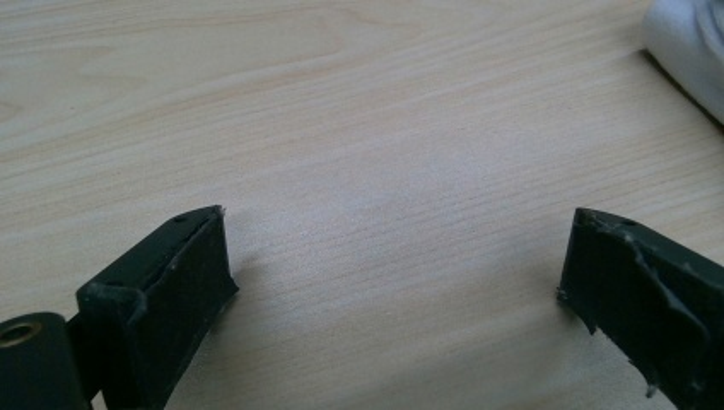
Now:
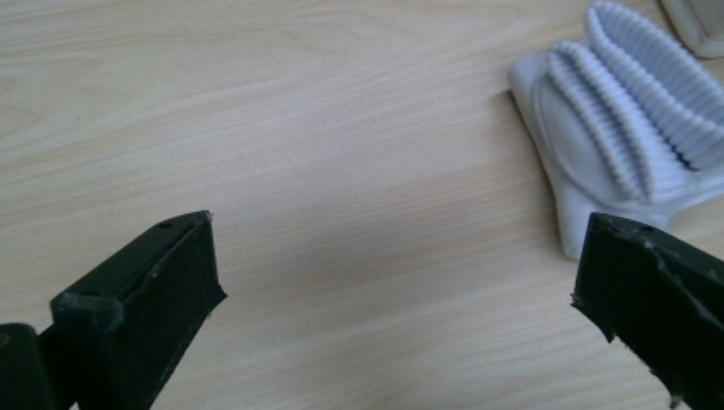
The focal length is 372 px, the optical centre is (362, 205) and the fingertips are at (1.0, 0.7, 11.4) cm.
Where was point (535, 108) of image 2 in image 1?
[701, 50]
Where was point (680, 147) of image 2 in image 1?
out of view
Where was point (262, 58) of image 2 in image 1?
[314, 35]
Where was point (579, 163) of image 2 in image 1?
out of view
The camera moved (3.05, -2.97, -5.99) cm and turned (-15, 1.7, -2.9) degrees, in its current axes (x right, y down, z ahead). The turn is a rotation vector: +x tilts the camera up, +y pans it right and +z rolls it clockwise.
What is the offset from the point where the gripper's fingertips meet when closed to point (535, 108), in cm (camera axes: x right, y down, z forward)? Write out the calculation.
Match in image 1: (701, 50)
Lens distortion: small
Corrected for the turn = (701, 50) rotated by (15, -1.7, 2.9) degrees = (742, -54)
Disparity in x = 742 - 535 = 207 px
Pixels from centre = 742 - 362 = 380 px
Depth = (focal length * move right - pixels from centre * move ahead) / disparity = (372 * 3.05 - 380 * (-5.99)) / 207 = (1134.6 - (-2276.2)) / 207 = 3410.8 / 207 = 16.5 cm
Right of the camera = (x - centre x) * depth / focal length = (535 - 362) * 16.5 / 372 = 7.7 cm
Down from the camera = (y - centre y) * depth / focal length = (108 - 205) * 16.5 / 372 = -4.3 cm
From the fingertips = (right, down, depth) - fingertips = (7.7, -4.3, 16.5) - (1.0, 0.7, 11.4) = (6.7, -5.0, 5.1) cm
If I closed now, would that point be between the fingertips? no
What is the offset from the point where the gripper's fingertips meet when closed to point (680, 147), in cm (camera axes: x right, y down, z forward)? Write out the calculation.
Match in image 1: out of view, so can't triangulate
Estimated depth ≈ 12.9 cm
Right of the camera ≈ 11.2 cm
Down from the camera ≈ -2.0 cm
From the fingertips = (right, down, depth) - fingertips = (11.2, -2.0, 12.9) - (1.0, 0.7, 11.4) = (10.2, -2.7, 1.5) cm
If I closed now, would that point be between the fingertips? no
